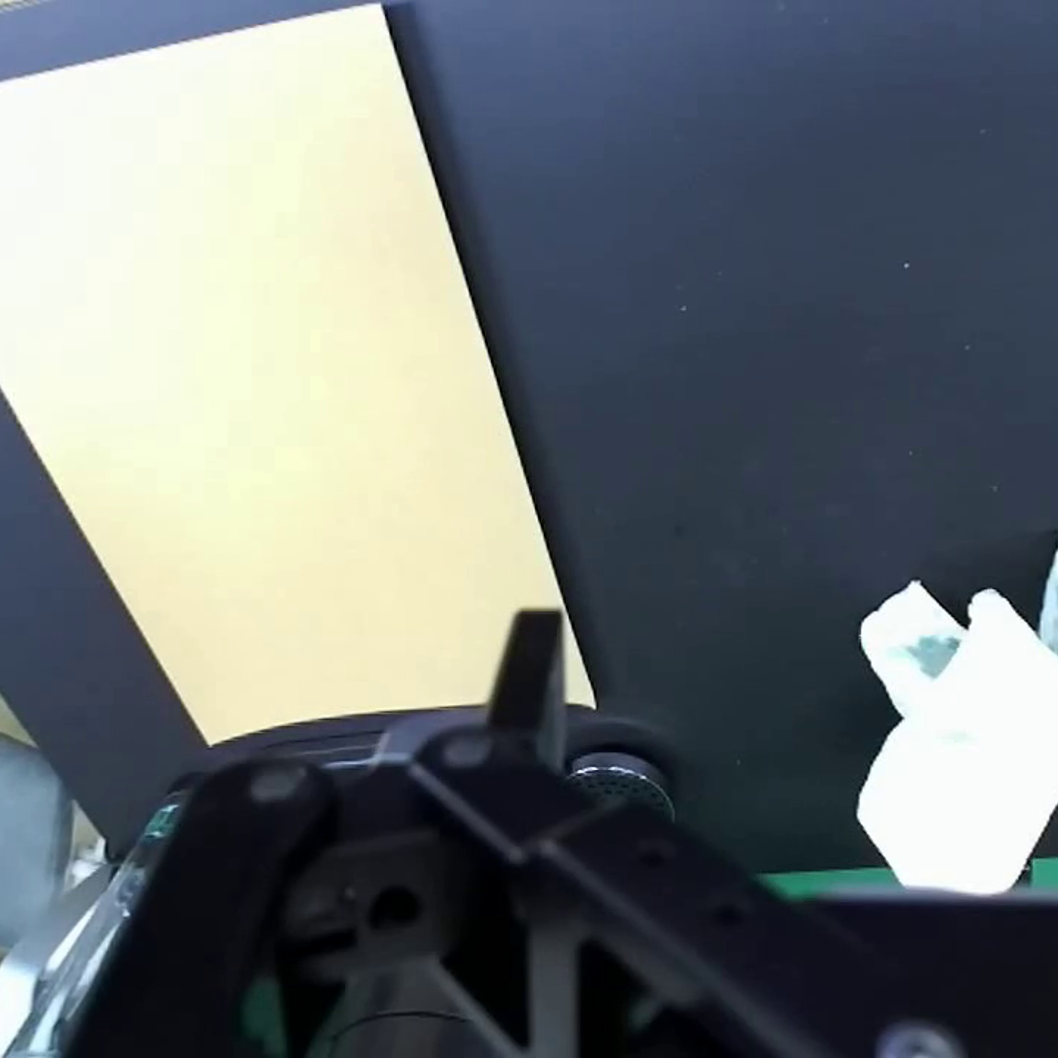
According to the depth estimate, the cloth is 22 inches from the camera.
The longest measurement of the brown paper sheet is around 18 inches.
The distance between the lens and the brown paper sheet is 25 inches.
